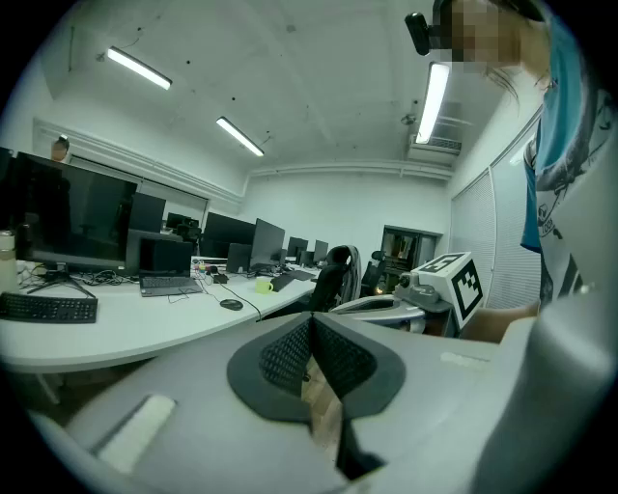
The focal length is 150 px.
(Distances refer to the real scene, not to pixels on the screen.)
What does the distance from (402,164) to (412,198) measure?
0.680 metres

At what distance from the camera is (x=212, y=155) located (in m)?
2.774

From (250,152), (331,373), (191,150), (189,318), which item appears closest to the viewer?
(331,373)

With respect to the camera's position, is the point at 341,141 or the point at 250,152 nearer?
the point at 341,141

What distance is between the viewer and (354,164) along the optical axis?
100.38 inches

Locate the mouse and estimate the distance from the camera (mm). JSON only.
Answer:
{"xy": [232, 304], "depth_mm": 581}

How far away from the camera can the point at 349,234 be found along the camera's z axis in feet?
9.163

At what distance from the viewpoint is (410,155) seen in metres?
2.033

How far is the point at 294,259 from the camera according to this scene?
232.2cm

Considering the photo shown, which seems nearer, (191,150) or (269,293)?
(269,293)

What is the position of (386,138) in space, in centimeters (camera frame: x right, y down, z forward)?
(142.9, -199.9, 220.8)

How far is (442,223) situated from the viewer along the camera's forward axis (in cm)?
217.6

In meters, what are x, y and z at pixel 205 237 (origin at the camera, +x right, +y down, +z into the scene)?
(-0.827, -0.049, 0.994)

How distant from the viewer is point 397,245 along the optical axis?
269.8 cm

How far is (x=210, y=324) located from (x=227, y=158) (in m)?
4.092

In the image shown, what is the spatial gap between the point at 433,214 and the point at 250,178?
15.148 feet

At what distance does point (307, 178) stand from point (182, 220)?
287.5 centimetres

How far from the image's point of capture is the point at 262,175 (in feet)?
12.031
